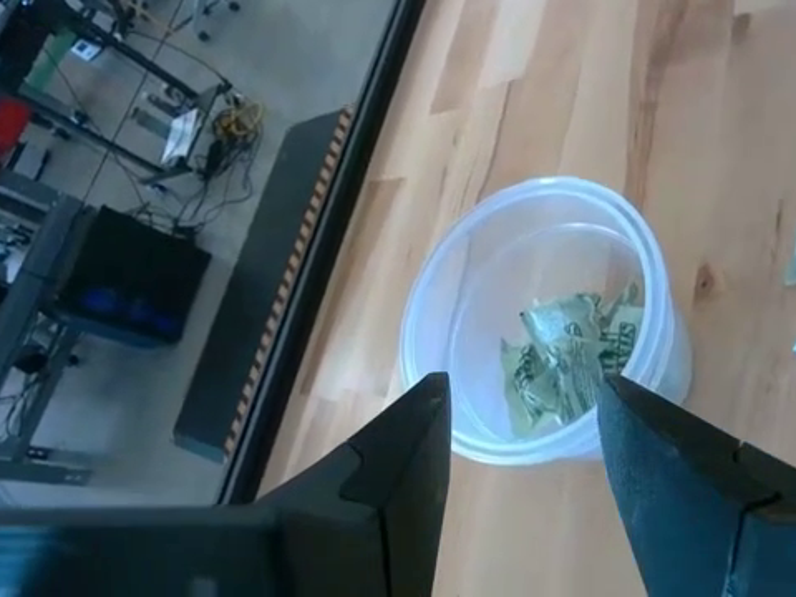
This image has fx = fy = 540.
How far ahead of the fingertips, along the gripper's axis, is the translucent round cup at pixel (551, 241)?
It's 12.0 cm.

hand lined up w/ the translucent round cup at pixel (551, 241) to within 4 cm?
Yep

